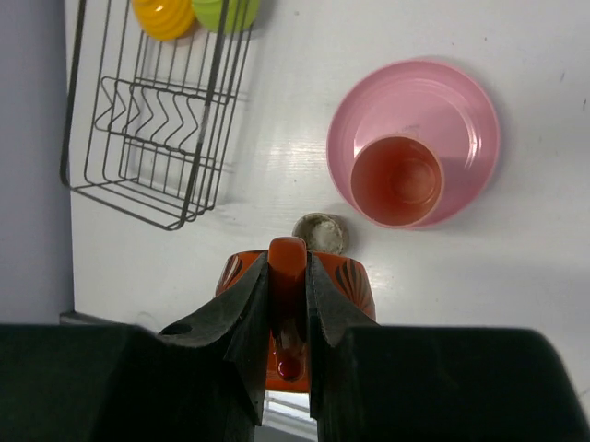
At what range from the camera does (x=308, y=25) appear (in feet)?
1.62

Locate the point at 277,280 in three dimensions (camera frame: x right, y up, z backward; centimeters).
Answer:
(-0.9, -2.1, -12.7)

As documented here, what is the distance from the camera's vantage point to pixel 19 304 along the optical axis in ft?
2.24

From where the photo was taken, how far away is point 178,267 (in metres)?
0.62

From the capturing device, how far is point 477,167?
0.41 meters

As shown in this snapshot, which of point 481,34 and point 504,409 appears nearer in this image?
point 504,409

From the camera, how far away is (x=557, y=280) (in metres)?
0.40

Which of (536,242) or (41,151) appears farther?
(41,151)

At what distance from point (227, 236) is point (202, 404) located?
529 mm

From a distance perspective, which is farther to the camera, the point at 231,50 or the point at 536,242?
the point at 231,50

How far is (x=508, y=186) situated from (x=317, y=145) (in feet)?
0.79

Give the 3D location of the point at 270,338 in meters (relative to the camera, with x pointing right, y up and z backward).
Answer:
(-0.011, -0.044, -0.133)

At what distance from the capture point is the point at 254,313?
9.2cm

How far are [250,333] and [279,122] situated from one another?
0.47m

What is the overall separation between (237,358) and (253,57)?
21.11 inches

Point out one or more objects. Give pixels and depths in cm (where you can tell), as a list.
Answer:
- green bowl (226, 11)
- plate (460, 110): 41.9 cm
- pink tumbler (396, 180): 45.4 cm

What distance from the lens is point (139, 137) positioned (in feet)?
2.05

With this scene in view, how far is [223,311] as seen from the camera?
0.09m
